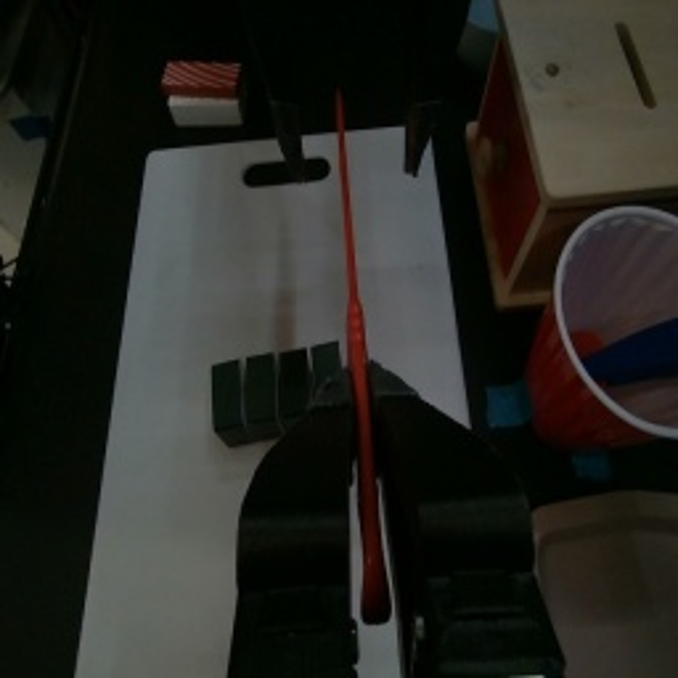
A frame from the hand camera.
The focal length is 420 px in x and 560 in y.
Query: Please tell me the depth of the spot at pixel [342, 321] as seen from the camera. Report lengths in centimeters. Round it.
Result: 34 cm.
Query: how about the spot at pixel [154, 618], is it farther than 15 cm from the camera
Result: Yes.
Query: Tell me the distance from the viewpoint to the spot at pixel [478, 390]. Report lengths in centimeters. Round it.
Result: 32 cm.
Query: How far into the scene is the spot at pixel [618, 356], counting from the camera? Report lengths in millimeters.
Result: 254 mm.
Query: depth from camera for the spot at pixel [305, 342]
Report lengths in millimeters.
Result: 338 mm.
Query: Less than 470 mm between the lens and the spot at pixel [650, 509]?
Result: Yes.
